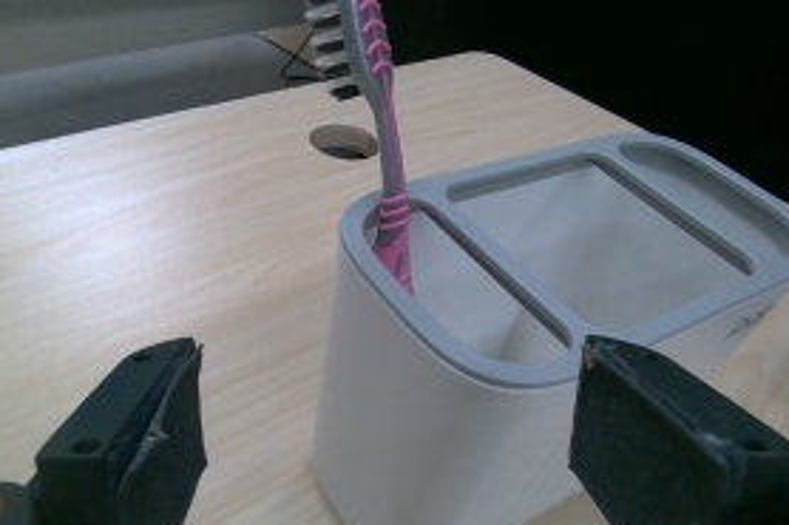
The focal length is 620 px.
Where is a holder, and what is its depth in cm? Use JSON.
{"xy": [438, 469], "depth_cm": 16.2}
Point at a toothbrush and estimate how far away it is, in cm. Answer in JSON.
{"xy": [384, 140], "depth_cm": 15.3}
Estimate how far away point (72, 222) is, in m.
0.325
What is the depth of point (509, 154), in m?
0.448
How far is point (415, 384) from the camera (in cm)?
14.9
